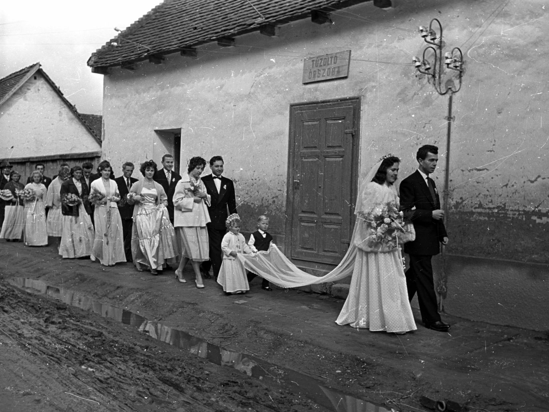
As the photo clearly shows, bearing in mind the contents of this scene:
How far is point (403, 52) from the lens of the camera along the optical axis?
8449mm

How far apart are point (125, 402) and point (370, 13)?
697cm

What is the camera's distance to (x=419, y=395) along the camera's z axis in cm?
498

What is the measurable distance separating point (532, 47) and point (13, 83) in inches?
1057

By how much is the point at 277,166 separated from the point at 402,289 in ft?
13.9

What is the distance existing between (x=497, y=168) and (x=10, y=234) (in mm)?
13732

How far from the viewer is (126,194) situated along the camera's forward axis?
12.1 meters

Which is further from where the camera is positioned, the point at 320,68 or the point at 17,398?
the point at 320,68

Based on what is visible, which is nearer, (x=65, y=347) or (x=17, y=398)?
(x=17, y=398)

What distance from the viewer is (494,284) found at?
23.7ft

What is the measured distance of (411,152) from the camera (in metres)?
8.31

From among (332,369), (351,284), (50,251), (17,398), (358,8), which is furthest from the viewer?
(50,251)

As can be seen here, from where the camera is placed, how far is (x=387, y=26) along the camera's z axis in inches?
342

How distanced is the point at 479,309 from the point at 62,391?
206 inches

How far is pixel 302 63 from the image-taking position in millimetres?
9975

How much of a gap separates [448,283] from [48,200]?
10.5m

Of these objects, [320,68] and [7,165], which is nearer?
[320,68]

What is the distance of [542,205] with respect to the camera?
6.89 metres

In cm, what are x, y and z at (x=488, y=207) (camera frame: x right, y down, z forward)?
(284, 2, 740)

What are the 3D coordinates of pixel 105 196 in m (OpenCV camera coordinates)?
(-3.48, -0.21, 11.65)

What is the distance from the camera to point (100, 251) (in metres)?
12.1

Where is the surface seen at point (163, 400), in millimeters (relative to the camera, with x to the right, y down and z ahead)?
(-885, 1558, 4530)

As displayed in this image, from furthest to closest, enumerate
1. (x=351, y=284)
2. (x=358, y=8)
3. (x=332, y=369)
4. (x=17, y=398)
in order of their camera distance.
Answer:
(x=358, y=8) > (x=351, y=284) > (x=332, y=369) > (x=17, y=398)
